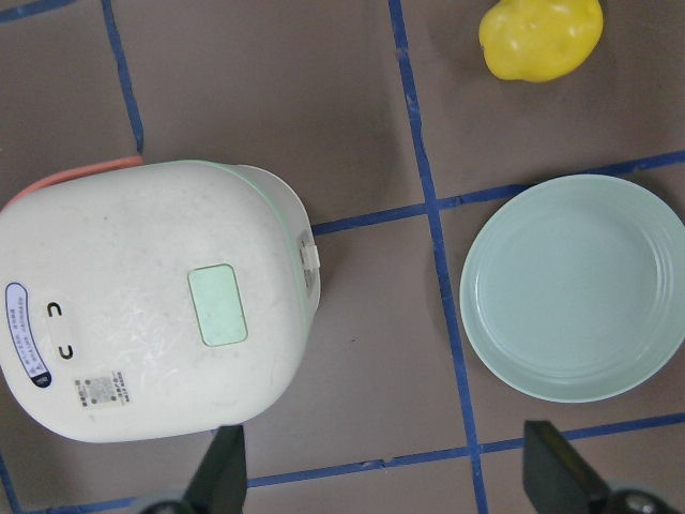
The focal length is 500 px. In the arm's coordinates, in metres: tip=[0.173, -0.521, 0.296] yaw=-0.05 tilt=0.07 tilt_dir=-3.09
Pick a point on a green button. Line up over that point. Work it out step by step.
Green button: at (215, 293)
Where the gripper would land: (381, 280)
Error right in the image ~ -0.091 m
Error up in the image ~ 0.025 m (measured in the arm's xy plane; from this camera angle, the point appears below the landing spot)
Image right, in the arm's axes = (cos(yaw), sin(yaw)) = (cos(-0.05), sin(-0.05)) = (0.999, -0.050)
Image up, in the arm's axes = (-sin(yaw), cos(yaw)) = (0.050, 0.999)
Move = error right * image right + error up * image up = -0.091 * (0.999, -0.050) + 0.025 * (0.050, 0.999) = (-0.090, 0.030) m
New position = tip + move = (0.173, -0.521) + (-0.090, 0.030) = (0.083, -0.491) m
Distance to move = sqrt((-0.090)**2 + 0.030**2) = 0.095 m
Lined up already (within 0.02 m)? 0.095 >= 0.02, so no
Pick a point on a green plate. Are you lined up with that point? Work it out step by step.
Green plate: at (572, 293)
Where the gripper would land: (381, 280)
Error right in the image ~ 0.170 m
Error up in the image ~ -0.013 m
Image right, in the arm's axes = (cos(yaw), sin(yaw)) = (cos(-0.05), sin(-0.05)) = (0.999, -0.050)
Image up, in the arm's axes = (-sin(yaw), cos(yaw)) = (0.050, 0.999)
Move = error right * image right + error up * image up = 0.170 * (0.999, -0.050) + (-0.013) * (0.050, 0.999) = (0.169, -0.021) m
New position = tip + move = (0.173, -0.521) + (0.169, -0.021) = (0.342, -0.542) m
Distance to move = sqrt(0.169**2 + (-0.021)**2) = 0.170 m
Lined up (within 0.02 m)? 0.170 >= 0.02, so no
